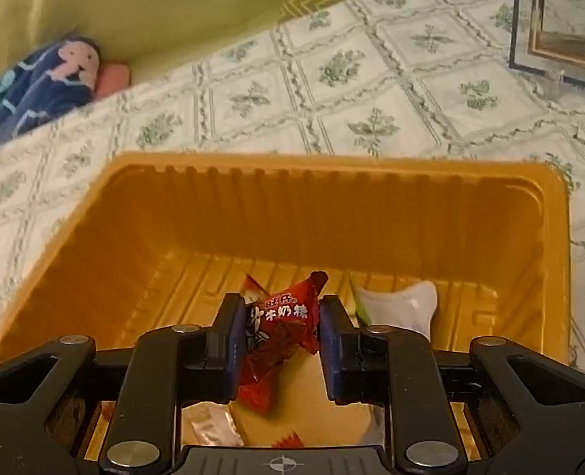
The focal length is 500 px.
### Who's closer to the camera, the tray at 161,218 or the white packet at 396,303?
The nearer one is the white packet.

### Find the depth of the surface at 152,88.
0.502 m.

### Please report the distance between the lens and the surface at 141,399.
Estimated at 0.072 m.

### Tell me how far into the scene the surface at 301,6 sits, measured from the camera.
Approximately 1.014 m.

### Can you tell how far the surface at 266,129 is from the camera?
It's roughly 0.403 m from the lens.

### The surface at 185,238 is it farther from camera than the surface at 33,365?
Yes

